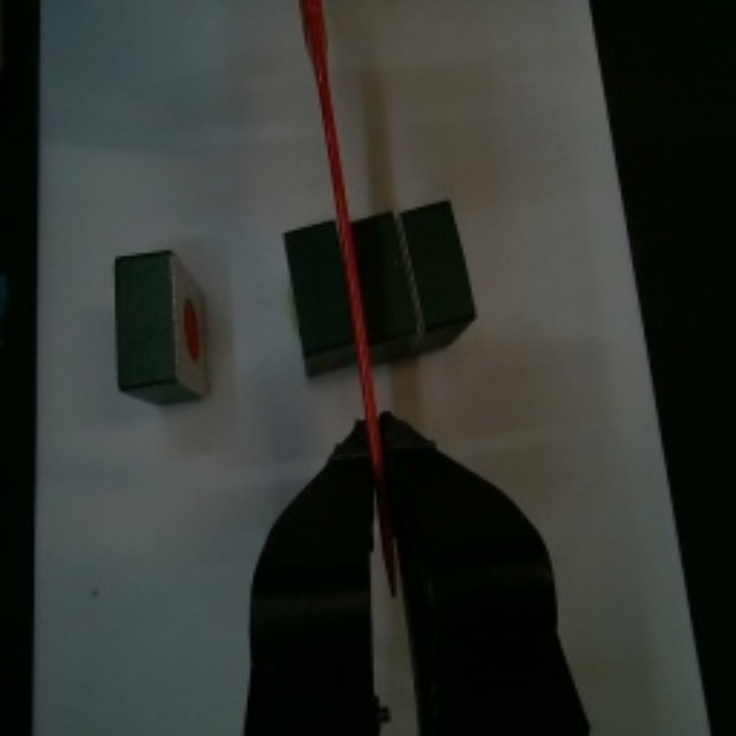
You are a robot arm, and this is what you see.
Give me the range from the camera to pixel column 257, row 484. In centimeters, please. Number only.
16.7
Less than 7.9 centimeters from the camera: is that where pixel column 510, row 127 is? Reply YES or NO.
NO
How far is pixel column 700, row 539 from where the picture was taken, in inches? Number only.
6.8
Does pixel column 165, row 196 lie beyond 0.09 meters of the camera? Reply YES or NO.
YES
